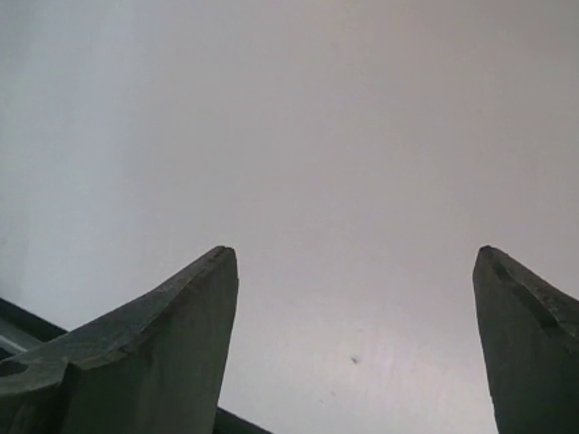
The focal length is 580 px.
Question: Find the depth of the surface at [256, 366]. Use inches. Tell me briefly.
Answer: The surface at [256, 366] sits about 15.7 in away.

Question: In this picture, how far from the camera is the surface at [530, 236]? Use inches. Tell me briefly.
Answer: Close to 11.6 in.

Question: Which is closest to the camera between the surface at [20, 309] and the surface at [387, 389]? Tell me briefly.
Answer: Pretty sure it's the surface at [387, 389].

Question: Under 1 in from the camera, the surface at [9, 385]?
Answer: No.

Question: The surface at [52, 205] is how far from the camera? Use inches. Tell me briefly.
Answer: Estimated at 19.9 in.

